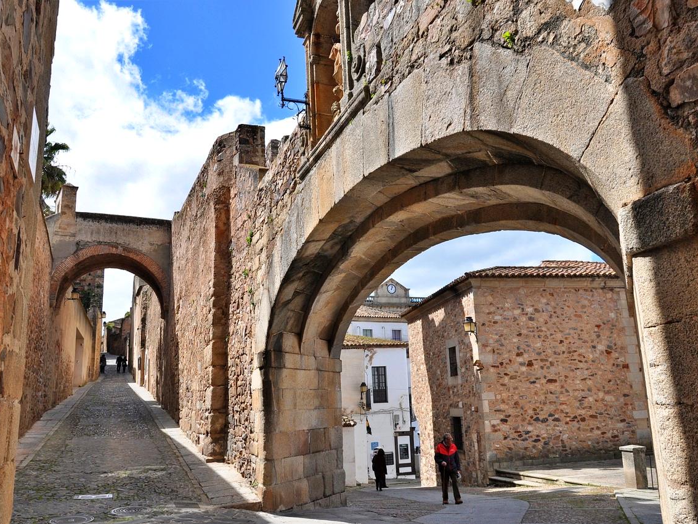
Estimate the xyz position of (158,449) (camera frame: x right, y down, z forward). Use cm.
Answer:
(-322, 316, 990)

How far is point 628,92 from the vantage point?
2482 millimetres

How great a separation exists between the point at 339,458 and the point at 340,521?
1772mm

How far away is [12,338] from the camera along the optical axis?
9.45ft

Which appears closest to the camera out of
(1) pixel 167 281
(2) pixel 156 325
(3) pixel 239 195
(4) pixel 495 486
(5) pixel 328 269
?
(5) pixel 328 269

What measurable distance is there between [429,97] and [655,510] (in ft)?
19.0

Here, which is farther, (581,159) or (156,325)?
(156,325)

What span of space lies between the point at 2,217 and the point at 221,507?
4.84 m

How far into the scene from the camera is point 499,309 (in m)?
14.4

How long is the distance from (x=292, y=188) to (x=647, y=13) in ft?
15.1

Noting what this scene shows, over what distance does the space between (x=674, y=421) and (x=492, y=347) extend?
1230cm

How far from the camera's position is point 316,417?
7.83 metres

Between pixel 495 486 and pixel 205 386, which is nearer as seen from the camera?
pixel 205 386

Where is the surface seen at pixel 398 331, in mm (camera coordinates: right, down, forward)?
(3175, 4474, 38046)

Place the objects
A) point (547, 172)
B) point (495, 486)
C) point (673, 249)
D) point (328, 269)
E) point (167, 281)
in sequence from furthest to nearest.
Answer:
point (167, 281), point (495, 486), point (328, 269), point (547, 172), point (673, 249)

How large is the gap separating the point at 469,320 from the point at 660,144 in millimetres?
12021

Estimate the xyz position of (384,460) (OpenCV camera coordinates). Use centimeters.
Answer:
(93, 526, 1565)

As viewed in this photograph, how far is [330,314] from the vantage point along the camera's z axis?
26.2 ft

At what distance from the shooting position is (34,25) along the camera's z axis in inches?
121

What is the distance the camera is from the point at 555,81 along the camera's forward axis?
290cm

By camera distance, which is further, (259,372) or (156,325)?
(156,325)

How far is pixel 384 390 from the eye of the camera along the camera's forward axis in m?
24.9

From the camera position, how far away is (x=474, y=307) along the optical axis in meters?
14.4
